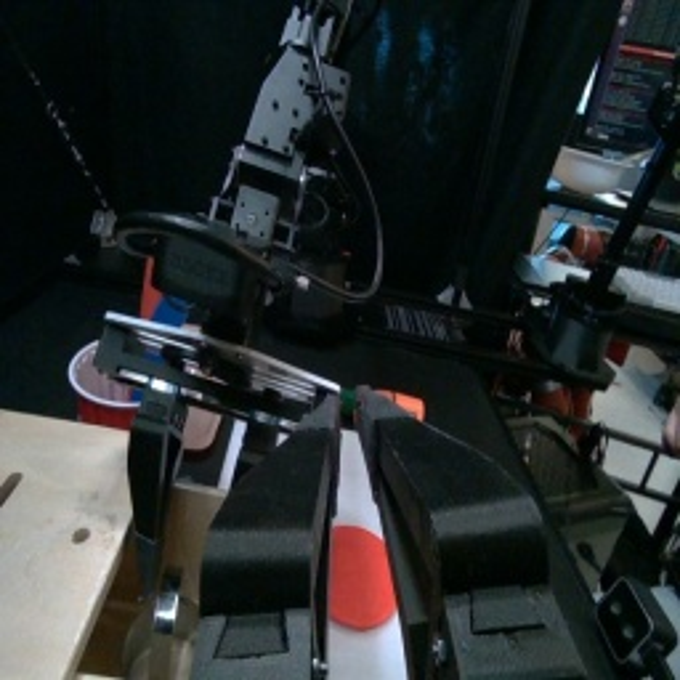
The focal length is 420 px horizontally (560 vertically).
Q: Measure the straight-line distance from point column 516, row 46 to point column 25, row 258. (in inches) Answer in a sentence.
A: Point column 516, row 46 and point column 25, row 258 are 32 inches apart.
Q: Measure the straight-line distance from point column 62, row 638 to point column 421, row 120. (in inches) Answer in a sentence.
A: Point column 62, row 638 and point column 421, row 120 are 30 inches apart.
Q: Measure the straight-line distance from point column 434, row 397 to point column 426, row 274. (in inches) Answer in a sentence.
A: Point column 434, row 397 and point column 426, row 274 are 12 inches apart.
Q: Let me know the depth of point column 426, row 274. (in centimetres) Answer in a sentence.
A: The range from the camera to point column 426, row 274 is 87 centimetres.
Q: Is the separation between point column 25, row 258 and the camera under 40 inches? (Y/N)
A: Y
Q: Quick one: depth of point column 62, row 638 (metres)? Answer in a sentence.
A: Point column 62, row 638 appears at a camera distance of 0.18 metres.
